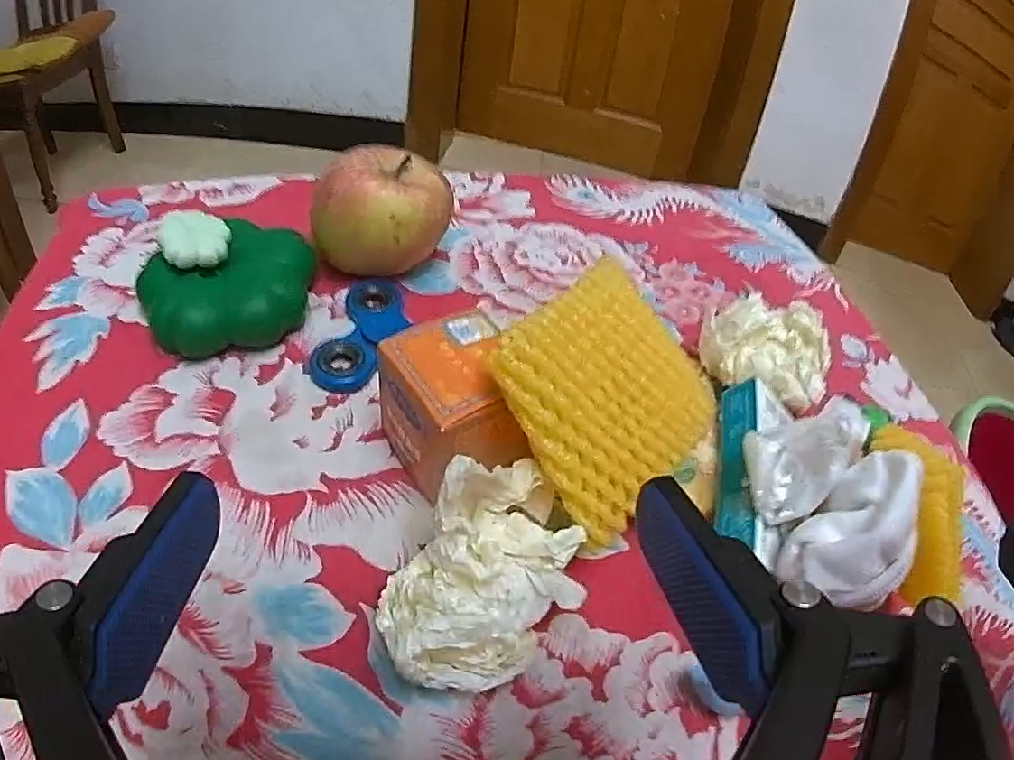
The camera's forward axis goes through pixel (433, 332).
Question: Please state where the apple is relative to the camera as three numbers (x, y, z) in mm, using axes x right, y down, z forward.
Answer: [-22, -53, 258]

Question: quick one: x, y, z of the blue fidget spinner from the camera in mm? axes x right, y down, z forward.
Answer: [-32, 4, 256]

